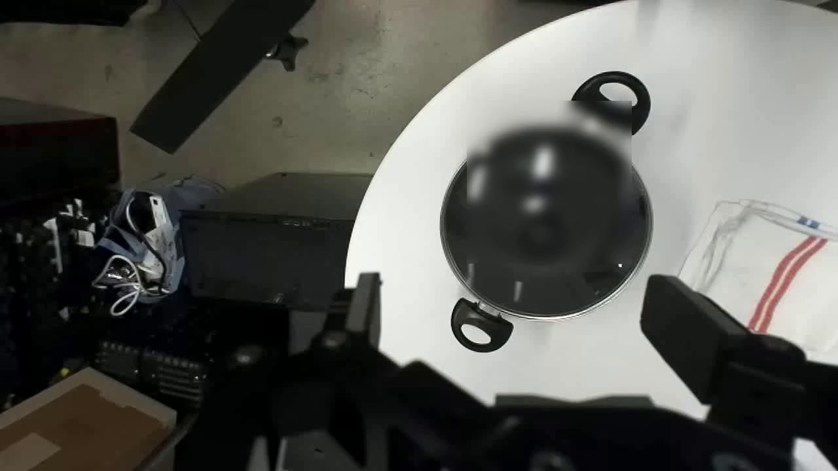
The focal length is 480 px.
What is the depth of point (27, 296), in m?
1.46
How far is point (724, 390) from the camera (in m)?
0.10
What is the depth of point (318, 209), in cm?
117.3
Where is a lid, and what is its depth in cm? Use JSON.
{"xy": [545, 224], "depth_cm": 65.8}
